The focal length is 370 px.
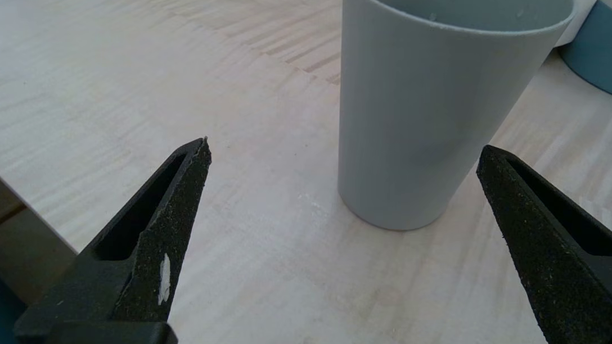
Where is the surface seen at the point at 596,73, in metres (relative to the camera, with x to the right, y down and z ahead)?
(0.230, -0.078, 0.283)

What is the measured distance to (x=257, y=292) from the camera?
6.81 inches

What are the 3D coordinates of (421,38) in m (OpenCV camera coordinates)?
(0.036, -0.042, 0.114)

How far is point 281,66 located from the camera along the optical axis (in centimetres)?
31.0

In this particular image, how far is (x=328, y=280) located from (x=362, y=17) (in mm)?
118

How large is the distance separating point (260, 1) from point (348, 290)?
337 millimetres

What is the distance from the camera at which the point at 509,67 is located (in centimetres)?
12.0

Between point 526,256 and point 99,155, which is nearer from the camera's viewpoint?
point 526,256

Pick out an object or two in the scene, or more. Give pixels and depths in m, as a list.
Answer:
- grey-green cup (429, 99): 0.131 m

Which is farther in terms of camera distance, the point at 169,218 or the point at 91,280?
the point at 169,218

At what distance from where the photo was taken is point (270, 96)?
0.28 m

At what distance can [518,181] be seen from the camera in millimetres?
105

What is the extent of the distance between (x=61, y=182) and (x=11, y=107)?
0.10 meters

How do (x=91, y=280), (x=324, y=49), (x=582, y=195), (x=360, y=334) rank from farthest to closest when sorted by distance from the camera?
(x=324, y=49) > (x=582, y=195) > (x=360, y=334) > (x=91, y=280)

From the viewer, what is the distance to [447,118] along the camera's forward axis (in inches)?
5.42

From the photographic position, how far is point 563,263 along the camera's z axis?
8.3 cm

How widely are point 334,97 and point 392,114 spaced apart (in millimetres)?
143

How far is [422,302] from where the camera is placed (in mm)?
170
